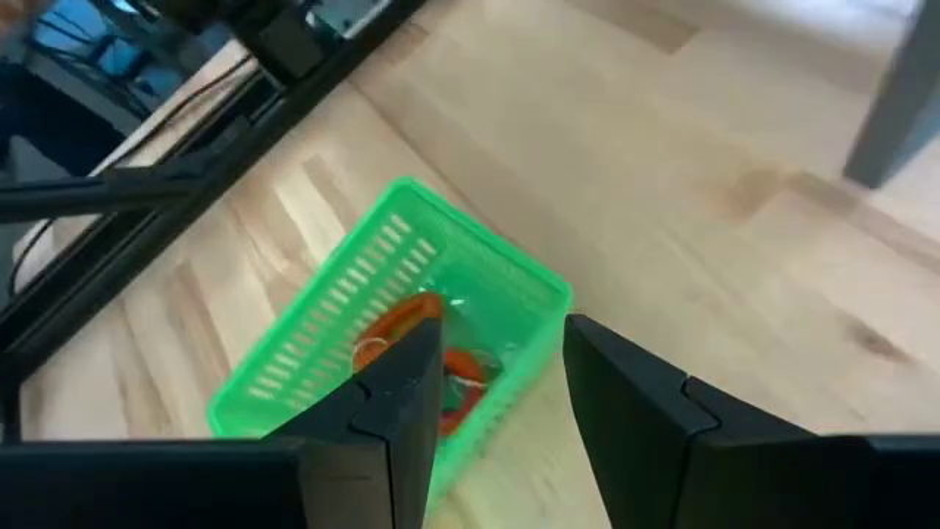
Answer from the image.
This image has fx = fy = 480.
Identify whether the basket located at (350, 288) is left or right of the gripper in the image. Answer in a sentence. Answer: The side of the gripper that the basket located at (350, 288) is on is the left.
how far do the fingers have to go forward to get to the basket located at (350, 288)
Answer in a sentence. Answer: Projected onto the approach axis, the distance from the fingertips to the basket located at (350, 288) comes to 0.132m.
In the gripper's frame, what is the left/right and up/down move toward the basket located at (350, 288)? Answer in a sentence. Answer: Aligning the claw with the basket located at (350, 288) in the tool frame takes 0.071m left and 0.045m down.
